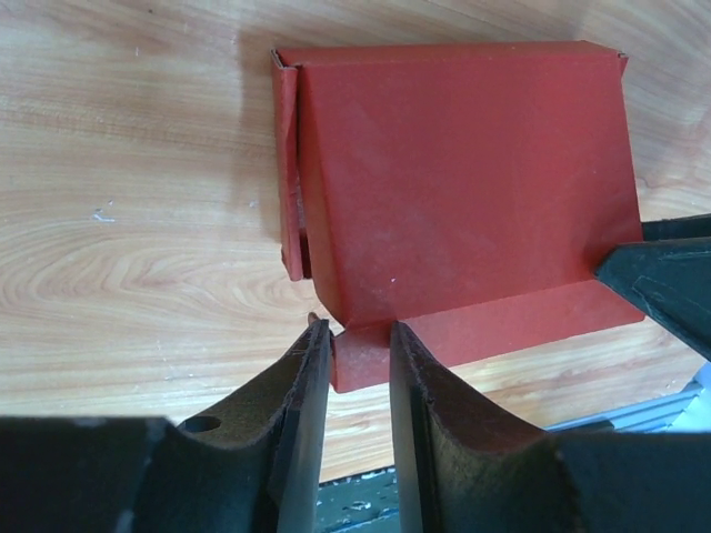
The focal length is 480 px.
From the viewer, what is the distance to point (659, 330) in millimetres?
450

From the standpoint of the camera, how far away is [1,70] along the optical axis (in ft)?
0.432

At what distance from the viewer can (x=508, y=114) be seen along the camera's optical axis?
0.511 ft

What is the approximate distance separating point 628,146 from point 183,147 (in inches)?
6.20

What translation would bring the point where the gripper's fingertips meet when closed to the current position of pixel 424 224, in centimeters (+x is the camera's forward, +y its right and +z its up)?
(-0.1, 2.0, 3.2)

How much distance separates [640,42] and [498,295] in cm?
16.6

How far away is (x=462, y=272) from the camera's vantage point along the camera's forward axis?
5.98 inches

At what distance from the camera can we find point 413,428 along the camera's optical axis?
78 mm

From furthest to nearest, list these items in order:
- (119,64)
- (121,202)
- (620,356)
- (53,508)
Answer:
(620,356) → (121,202) → (119,64) → (53,508)

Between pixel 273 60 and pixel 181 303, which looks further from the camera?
pixel 181 303

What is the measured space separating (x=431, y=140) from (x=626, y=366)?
16.60 inches

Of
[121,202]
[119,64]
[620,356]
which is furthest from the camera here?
[620,356]

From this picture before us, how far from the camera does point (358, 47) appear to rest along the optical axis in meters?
0.162

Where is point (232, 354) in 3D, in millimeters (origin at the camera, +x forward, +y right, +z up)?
(229, -58, -42)

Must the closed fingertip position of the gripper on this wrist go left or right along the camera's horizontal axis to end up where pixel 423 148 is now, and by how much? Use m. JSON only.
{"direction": "right", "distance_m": 0.020}

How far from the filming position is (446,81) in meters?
0.149

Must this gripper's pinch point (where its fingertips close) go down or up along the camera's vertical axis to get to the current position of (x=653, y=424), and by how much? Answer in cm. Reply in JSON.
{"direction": "down", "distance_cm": 19.3}

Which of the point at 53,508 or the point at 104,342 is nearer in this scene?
the point at 53,508

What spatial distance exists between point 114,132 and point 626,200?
6.91 inches

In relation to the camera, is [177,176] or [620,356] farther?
[620,356]

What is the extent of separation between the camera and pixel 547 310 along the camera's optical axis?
0.550 ft

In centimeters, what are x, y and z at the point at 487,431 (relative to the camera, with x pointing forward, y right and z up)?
(6.9, 1.9, -2.4)

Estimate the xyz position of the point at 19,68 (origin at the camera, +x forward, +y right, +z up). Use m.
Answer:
(0.133, -0.093, 0.055)

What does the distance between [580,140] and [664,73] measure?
0.437 ft

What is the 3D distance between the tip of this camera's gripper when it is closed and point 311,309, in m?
0.088

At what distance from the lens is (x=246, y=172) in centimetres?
18.0

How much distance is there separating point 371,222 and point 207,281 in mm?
88
